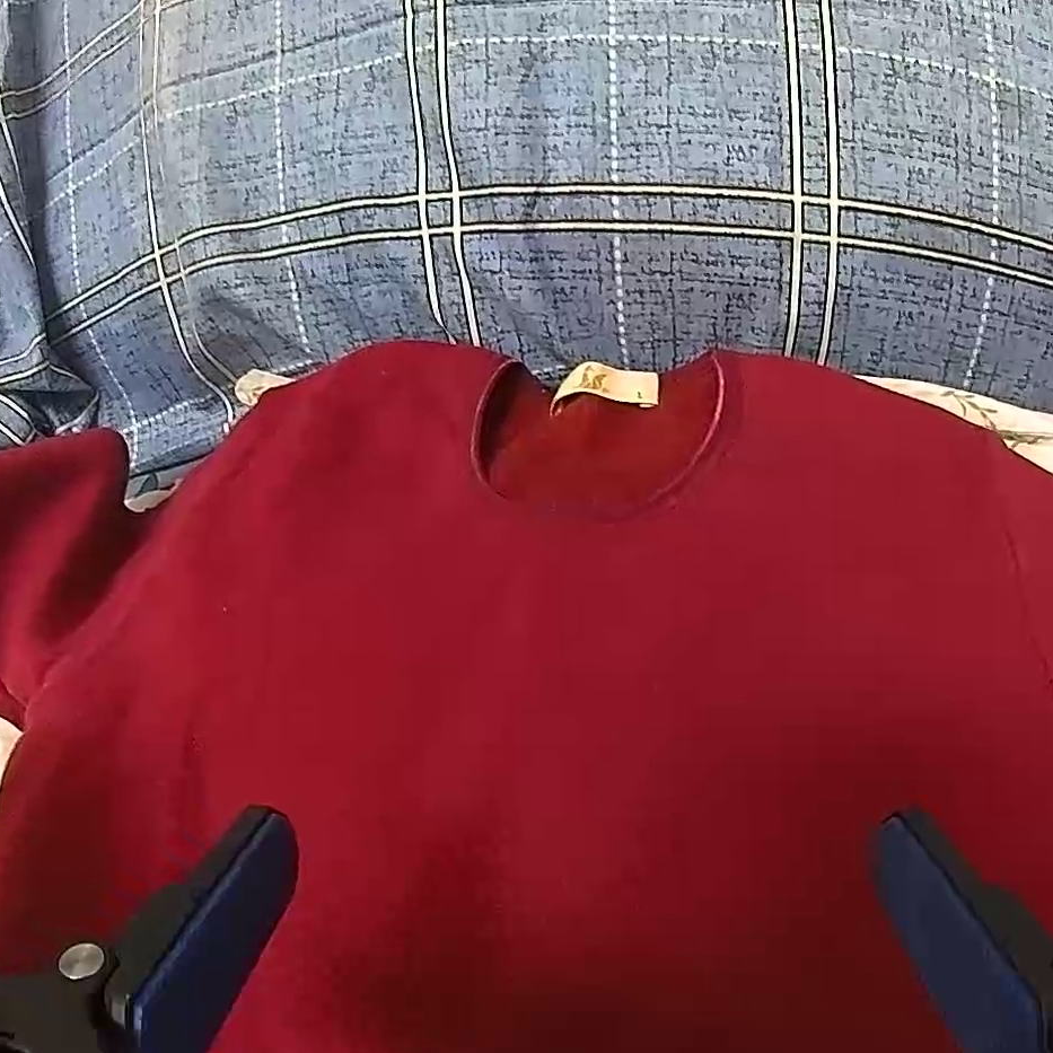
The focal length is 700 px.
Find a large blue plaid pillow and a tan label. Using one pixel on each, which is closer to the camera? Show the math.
Large blue plaid pillow: pixel (681, 121), depth ~ 21.9 cm
Tan label: pixel (605, 388), depth ~ 26.8 cm
Depths: 21.9 < 26.8
Answer: large blue plaid pillow
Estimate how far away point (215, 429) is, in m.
0.327
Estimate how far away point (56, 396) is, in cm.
30.8
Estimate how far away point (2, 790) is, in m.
0.171
